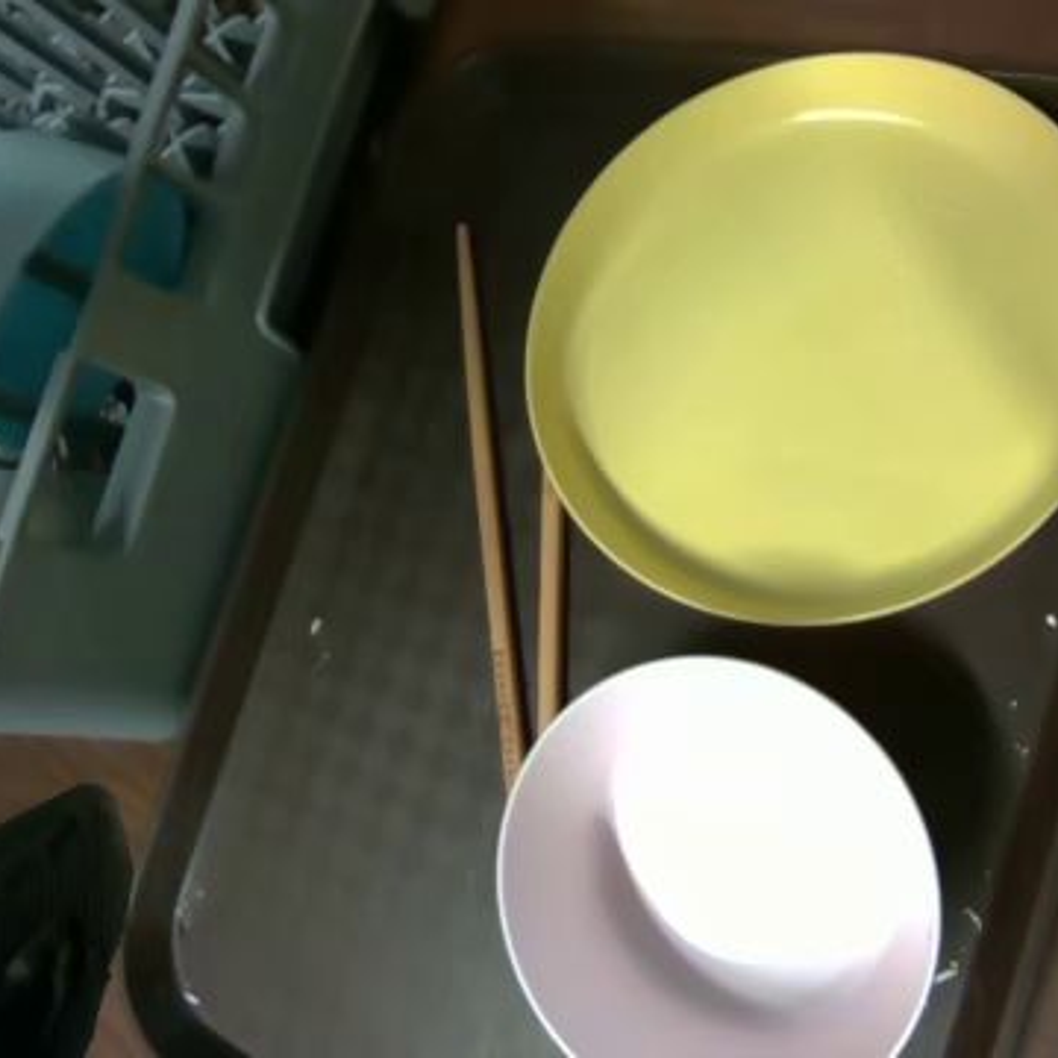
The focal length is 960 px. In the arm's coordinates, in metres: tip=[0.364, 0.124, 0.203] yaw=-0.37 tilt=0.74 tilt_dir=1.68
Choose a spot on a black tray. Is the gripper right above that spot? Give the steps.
Black tray: pixel (315, 936)
Spot straight below the gripper: (851, 787)
Offset right in the image ≈ -0.195 m
Offset up in the image ≈ -0.059 m
Image right, in the arm's axes = (cos(yaw), sin(yaw)) = (cos(-0.37), sin(-0.37)) = (0.932, -0.362)
Image up, in the arm's axes = (-sin(yaw), cos(yaw)) = (0.362, 0.932)
Move = offset right × image right + offset up × image up = -0.195 × (0.932, -0.362) + (-0.059) × (0.362, 0.932) = (-0.203, 0.016) m
New position = tip + move = (0.364, 0.124) + (-0.203, 0.016) = (0.161, 0.140) m
Length of the move = √((-0.203)² + 0.016²) = 0.204 m
Lined up (within 0.02 m)? 0.204 ≥ 0.02, so no
